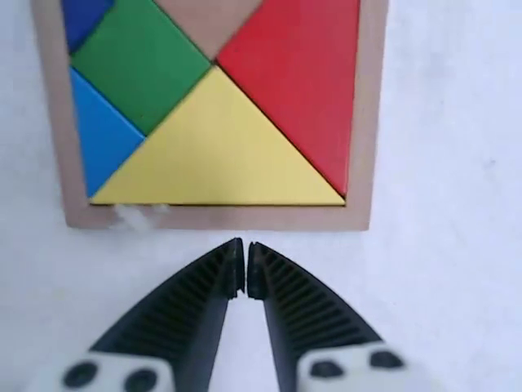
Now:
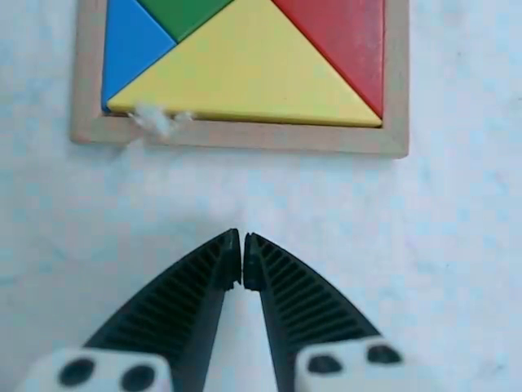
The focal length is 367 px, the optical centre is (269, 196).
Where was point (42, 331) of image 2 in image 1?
[76, 343]
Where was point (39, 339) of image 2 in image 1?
[75, 348]
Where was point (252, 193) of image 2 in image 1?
hidden
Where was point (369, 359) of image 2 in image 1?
on the gripper
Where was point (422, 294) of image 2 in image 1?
[376, 316]
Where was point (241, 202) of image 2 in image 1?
hidden
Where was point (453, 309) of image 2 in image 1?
[401, 327]
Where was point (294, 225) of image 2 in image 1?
hidden
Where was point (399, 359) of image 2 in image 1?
on the gripper
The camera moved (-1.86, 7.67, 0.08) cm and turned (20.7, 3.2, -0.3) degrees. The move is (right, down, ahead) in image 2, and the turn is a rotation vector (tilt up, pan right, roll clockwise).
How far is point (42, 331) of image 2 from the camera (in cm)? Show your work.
Match in image 1: (76, 343)
Lens distortion: small
Without the rotation = (76, 343) rotated by (-20.7, -3.2, 0.3) degrees = (-9, 542)
Disparity in y = 542 - 331 = 211 px
Pixels from centre = 542 - 196 = 346 px
Depth = (focal length × move down - pixels from centre × move ahead) / disparity = (367 × 7.67 - 346 × 0.08) / 211 = (2814.89 - 27.68) / 211 = 2787.21 / 211 = 13.2 cm
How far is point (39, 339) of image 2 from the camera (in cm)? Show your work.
Match in image 1: (75, 348)
Lens distortion: small
Without the rotation = (75, 348) rotated by (-20.7, -3.2, 0.3) degrees = (-12, 550)
Disparity in y = 550 - 339 = 211 px
Pixels from centre = 550 - 196 = 354 px
Depth = (focal length × move down - pixels from centre × move ahead) / disparity = (367 × 7.67 - 354 × 0.08) / 211 = (2814.89 - 28.32) / 211 = 2786.57 / 211 = 13.2 cm
